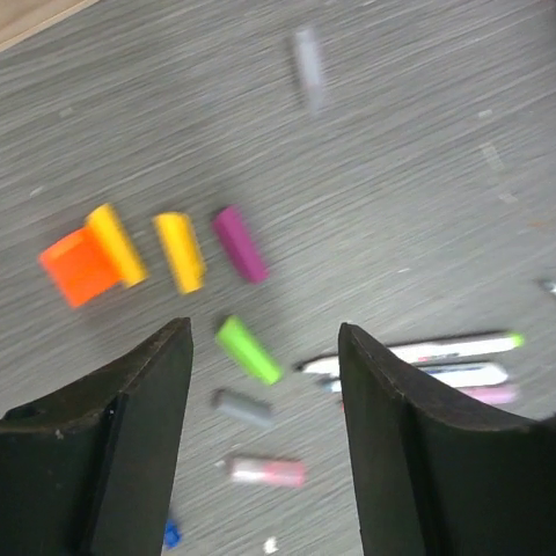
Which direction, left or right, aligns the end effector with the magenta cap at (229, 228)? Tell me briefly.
Left.
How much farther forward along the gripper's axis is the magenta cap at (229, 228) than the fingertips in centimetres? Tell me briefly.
Roughly 8.6 cm ahead of the tips.
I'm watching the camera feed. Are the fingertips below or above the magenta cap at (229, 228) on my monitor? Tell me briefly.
The fingertips appear below the magenta cap at (229, 228) in the picture.
